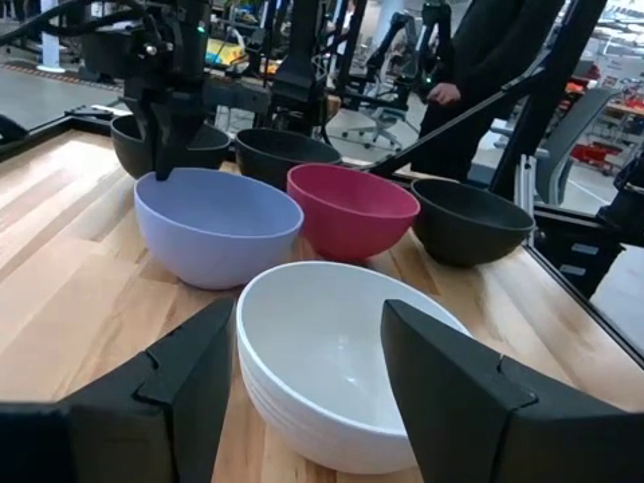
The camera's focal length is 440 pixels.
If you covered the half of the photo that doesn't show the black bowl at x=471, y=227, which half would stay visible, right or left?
right
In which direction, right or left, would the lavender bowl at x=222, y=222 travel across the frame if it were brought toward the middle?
right
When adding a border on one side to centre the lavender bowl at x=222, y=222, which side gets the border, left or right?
left
